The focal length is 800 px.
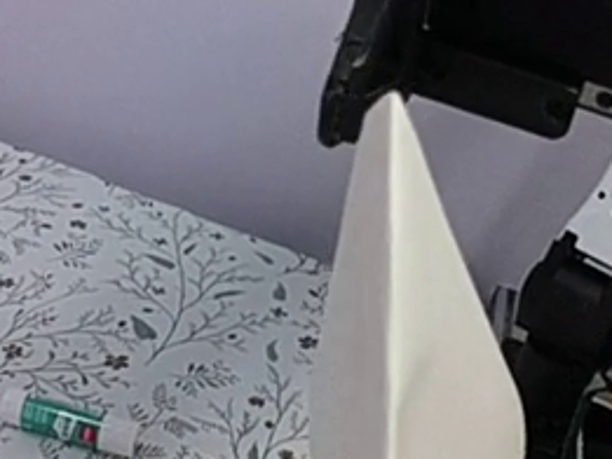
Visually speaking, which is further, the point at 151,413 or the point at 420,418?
the point at 151,413

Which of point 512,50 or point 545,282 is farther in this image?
point 545,282

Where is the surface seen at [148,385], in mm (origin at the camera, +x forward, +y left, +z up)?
(549, 111, -109)

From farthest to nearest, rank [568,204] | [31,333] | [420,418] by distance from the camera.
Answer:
[568,204]
[31,333]
[420,418]

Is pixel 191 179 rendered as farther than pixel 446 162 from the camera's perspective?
Yes

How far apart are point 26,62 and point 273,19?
0.31 metres

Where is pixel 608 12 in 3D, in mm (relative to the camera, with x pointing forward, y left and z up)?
(212, -86, 62)

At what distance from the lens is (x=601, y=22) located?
0.705 ft

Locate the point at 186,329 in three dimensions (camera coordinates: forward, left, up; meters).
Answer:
(0.623, 0.094, -0.078)

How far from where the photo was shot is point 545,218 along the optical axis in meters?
0.78

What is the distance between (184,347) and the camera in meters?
0.60

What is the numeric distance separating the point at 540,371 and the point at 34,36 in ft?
2.14

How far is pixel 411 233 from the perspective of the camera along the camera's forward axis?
99 millimetres

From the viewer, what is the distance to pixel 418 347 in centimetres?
9.6

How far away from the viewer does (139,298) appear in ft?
2.12

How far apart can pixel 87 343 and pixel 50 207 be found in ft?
0.72

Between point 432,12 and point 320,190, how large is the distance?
1.925 ft

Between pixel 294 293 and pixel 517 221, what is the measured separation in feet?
0.80

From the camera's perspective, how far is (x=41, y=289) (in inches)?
24.41

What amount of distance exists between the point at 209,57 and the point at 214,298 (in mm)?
271

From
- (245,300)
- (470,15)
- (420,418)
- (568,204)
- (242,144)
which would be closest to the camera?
(420,418)

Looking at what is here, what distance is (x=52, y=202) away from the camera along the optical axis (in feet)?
2.48

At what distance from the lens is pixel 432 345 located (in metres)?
0.10
